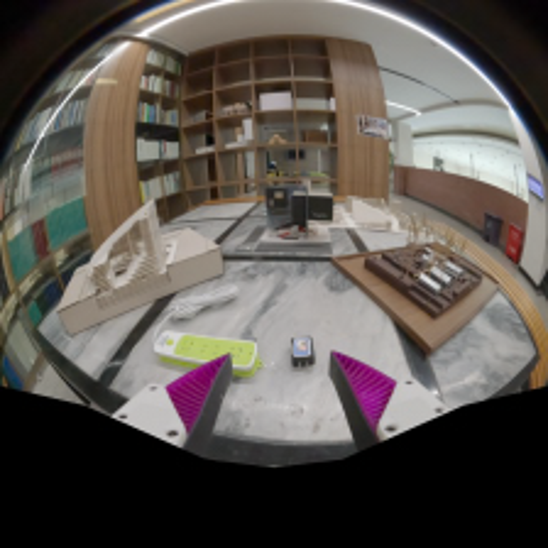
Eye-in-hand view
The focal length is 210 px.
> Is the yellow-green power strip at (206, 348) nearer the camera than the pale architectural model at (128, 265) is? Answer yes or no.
Yes
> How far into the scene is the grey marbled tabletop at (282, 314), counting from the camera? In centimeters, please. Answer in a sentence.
From the lens, the grey marbled tabletop at (282, 314) is about 46.7 cm away.
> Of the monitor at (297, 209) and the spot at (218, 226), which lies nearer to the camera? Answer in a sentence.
Between the monitor at (297, 209) and the spot at (218, 226), the lens is nearest to the monitor at (297, 209).
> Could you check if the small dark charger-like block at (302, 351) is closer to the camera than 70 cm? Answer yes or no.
Yes
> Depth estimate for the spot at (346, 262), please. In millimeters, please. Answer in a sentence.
Looking through the camera, the spot at (346, 262) is about 665 mm away.
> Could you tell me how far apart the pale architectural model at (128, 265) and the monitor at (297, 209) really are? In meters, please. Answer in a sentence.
Between the pale architectural model at (128, 265) and the monitor at (297, 209), the distance is 0.623 m.
